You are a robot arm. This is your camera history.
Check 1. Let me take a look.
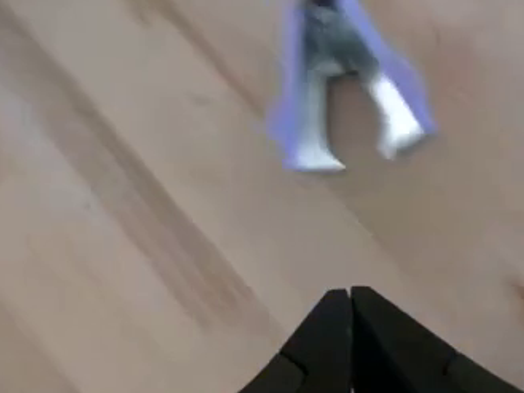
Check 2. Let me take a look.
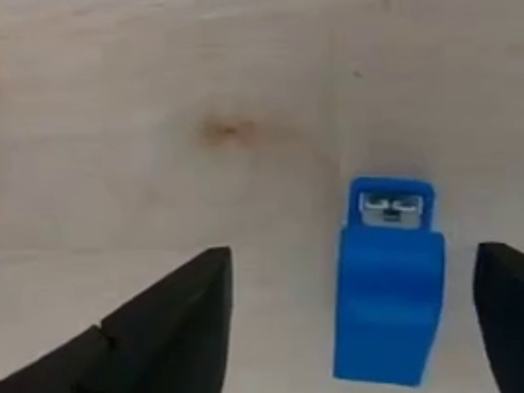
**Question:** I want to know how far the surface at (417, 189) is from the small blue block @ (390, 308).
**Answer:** approximately 25 millimetres

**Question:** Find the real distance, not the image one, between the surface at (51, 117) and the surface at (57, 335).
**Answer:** approximately 57 millimetres

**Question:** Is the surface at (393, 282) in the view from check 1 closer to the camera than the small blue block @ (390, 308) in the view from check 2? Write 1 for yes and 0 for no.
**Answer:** 0

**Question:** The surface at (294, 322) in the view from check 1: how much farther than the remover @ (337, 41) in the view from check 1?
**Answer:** approximately 32 millimetres

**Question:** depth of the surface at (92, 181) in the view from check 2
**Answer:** approximately 135 millimetres

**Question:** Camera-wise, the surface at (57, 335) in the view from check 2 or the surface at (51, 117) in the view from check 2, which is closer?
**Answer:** the surface at (51, 117) in the view from check 2

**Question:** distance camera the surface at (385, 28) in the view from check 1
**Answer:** approximately 158 millimetres

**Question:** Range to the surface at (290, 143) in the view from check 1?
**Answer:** approximately 152 millimetres

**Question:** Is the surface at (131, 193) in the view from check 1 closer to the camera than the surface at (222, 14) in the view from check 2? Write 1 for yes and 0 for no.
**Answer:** 0

